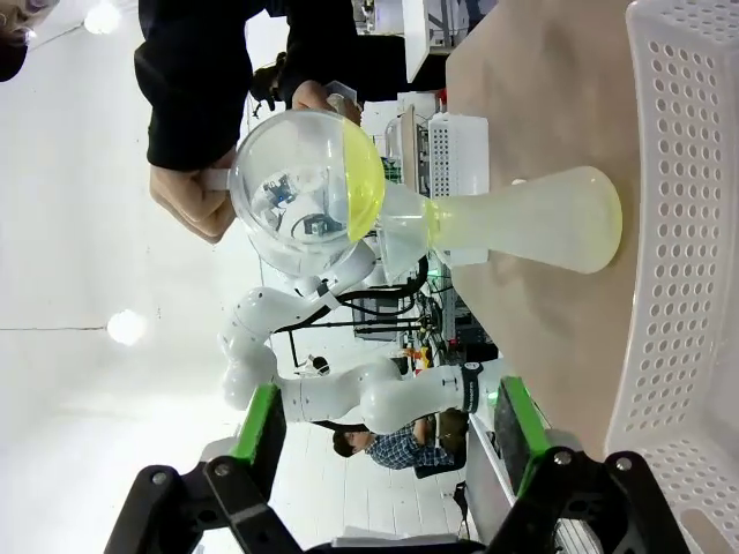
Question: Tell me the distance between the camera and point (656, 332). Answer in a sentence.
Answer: I'd estimate 21.6 cm.

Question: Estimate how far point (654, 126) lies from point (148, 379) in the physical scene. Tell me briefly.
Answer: About 557.4 cm apart.

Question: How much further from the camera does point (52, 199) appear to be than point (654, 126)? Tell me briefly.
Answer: Around 352.0 cm deeper.

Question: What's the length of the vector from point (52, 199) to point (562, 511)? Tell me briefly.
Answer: Somewhere around 528.4 cm.

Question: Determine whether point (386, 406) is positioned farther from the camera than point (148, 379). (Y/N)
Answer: N.

